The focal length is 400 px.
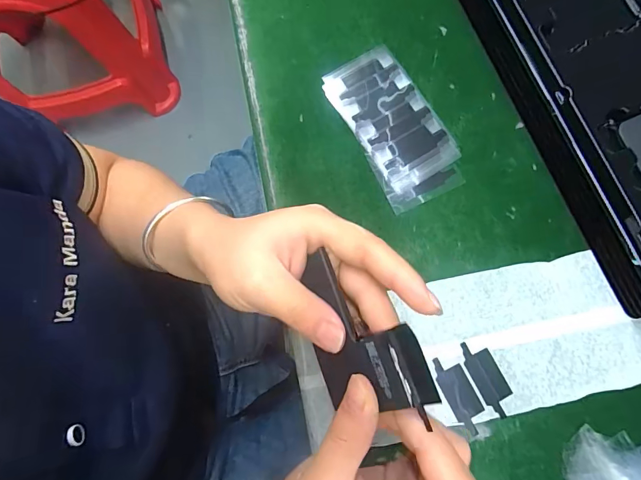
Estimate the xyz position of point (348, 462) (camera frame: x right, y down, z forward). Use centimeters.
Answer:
(1.2, 9.1, 16.7)

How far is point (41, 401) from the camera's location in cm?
22.8

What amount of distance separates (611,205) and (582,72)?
0.087 m

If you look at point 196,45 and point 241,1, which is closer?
point 241,1

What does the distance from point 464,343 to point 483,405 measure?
1.55 inches

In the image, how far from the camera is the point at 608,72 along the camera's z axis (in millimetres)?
239

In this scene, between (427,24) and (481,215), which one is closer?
(481,215)

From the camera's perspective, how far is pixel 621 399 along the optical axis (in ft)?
0.801

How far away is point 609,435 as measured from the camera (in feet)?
0.792

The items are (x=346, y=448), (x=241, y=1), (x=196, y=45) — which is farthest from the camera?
(x=196, y=45)

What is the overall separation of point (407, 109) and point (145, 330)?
250 millimetres

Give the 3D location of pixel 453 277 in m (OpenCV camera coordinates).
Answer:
(0.091, 0.025, 0.267)

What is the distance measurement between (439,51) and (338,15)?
85 millimetres

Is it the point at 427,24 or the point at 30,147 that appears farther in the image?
the point at 427,24

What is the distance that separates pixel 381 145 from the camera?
0.936ft

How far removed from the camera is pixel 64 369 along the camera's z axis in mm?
244

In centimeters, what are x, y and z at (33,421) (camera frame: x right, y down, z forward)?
(-14.7, 9.3, 22.2)

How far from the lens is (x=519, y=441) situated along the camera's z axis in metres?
0.247

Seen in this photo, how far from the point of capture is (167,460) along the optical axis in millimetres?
312

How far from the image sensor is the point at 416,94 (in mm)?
288

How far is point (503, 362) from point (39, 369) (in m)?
0.271

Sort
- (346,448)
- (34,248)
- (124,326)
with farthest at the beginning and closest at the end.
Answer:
(124,326)
(34,248)
(346,448)

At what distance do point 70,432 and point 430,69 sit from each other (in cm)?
33.2
